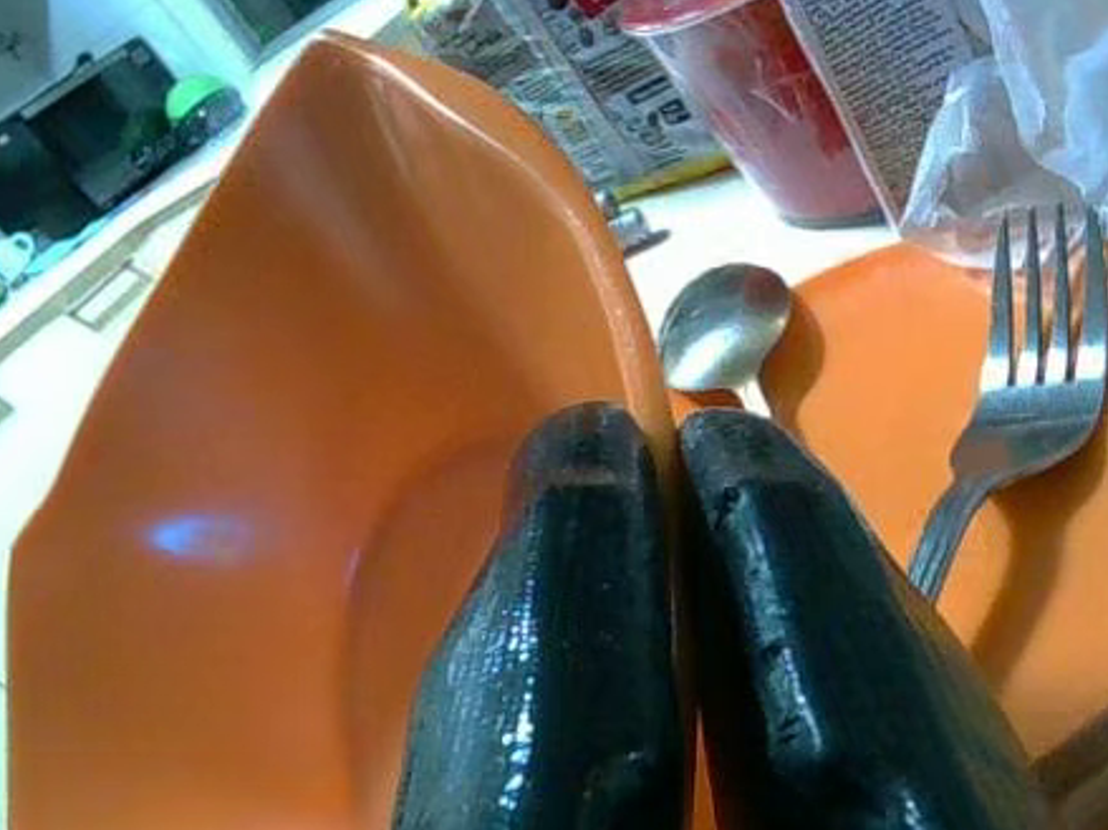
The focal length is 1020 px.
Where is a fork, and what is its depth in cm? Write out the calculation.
Location: (1041, 402)
Edges: (978, 396), (1093, 427)
Apparent span = sqrt((1093 - 978)^2 + (427 - 396)^2) = 119 px
Real span ≈ 2.2 cm
Distance from the camera = focal length * real span / apparent span = 1020 * 2.2 / 119 = 18.9 cm
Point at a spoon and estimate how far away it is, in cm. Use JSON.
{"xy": [725, 319], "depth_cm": 27.4}
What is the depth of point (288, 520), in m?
0.246
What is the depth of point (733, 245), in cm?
36.1
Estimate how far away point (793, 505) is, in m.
0.073
